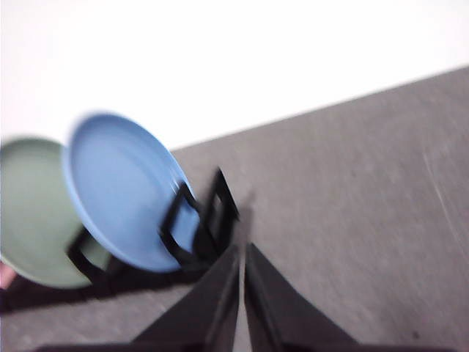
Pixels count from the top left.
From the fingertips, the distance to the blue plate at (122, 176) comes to 31.6 centimetres.
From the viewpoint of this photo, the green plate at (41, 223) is 41.0 centimetres away.
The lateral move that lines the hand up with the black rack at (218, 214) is 2.7 centimetres to the left.
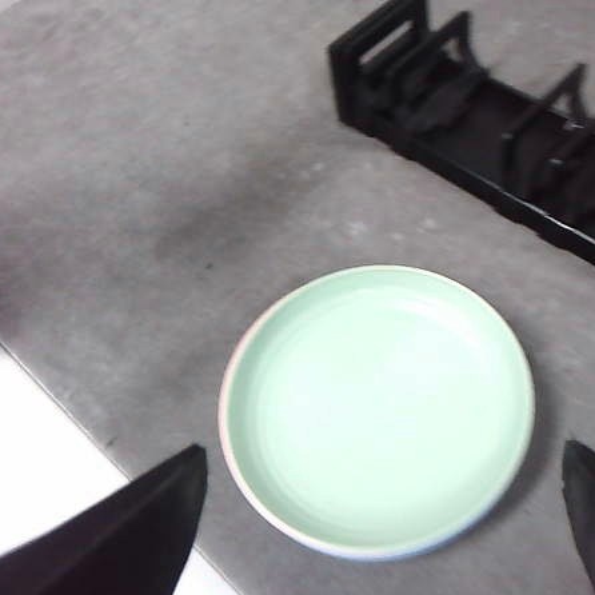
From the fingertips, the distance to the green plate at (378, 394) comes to 30.4 centimetres.
